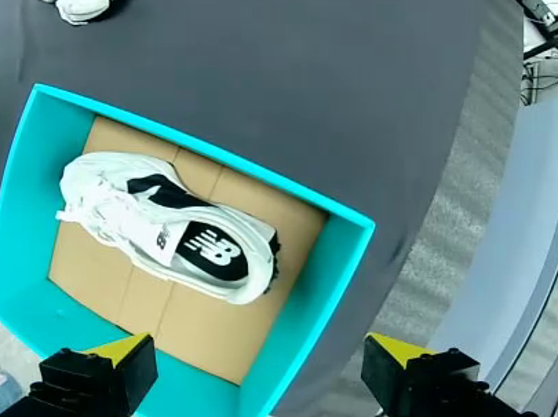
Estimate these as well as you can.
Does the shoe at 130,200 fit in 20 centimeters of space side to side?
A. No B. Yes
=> B
